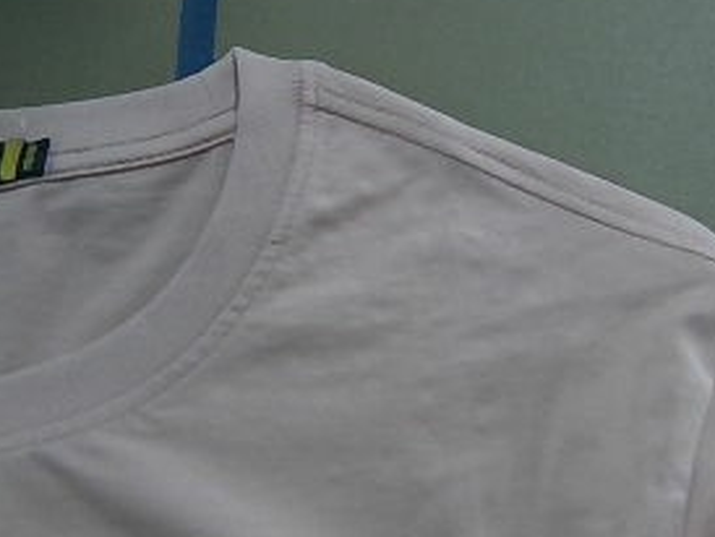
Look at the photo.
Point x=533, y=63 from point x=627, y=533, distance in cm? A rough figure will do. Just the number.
13
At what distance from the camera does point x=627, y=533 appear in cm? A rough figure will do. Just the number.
28
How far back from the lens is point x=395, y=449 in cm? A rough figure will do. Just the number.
30
